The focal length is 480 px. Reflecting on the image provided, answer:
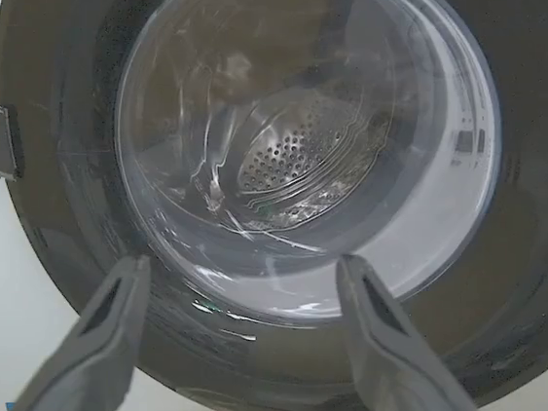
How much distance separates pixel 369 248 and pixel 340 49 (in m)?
0.20

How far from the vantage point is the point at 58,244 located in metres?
0.44

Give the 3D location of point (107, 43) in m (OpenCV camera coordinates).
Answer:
(-0.138, -0.134, 0.397)

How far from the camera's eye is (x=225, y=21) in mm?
433

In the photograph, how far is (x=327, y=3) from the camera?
43.5 centimetres

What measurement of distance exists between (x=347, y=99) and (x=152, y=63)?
19.3 cm

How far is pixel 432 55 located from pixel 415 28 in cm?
2.8

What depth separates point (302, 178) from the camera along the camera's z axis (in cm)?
52.3

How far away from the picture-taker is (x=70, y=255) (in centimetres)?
44.7

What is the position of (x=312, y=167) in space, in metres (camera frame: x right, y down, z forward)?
(0.041, -0.040, 0.519)

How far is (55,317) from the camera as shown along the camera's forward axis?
1.652ft

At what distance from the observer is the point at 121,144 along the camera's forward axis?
0.45m

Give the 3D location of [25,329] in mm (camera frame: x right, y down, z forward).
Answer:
(-276, 138, 505)

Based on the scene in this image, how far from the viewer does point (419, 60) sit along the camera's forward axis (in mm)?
452

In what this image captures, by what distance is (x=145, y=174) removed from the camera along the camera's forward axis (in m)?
0.48
